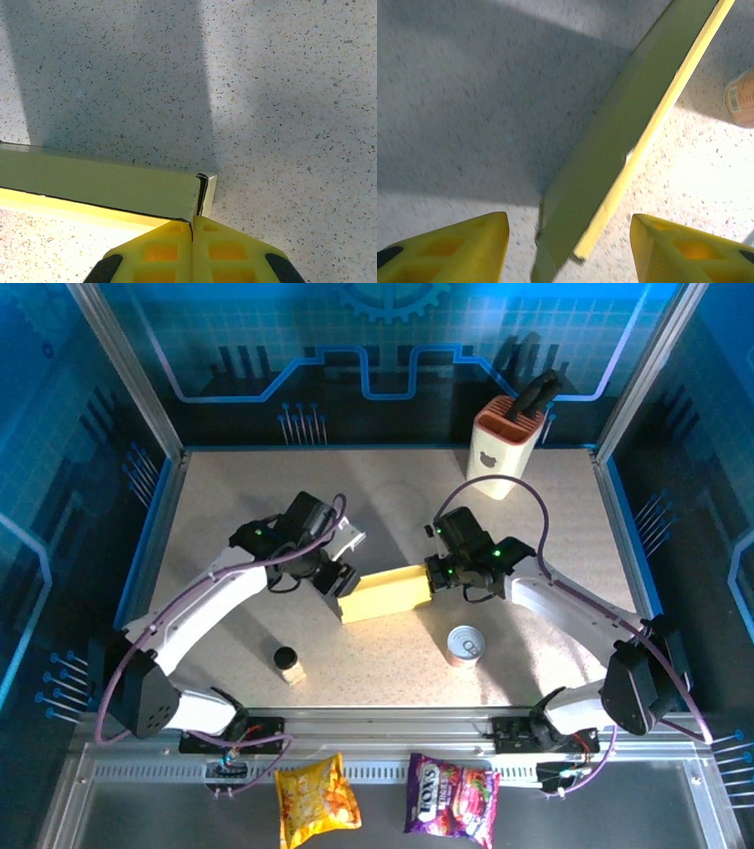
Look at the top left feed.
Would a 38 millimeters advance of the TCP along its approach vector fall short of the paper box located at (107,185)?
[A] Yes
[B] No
[B]
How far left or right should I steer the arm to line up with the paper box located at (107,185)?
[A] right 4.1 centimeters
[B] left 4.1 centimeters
[B]
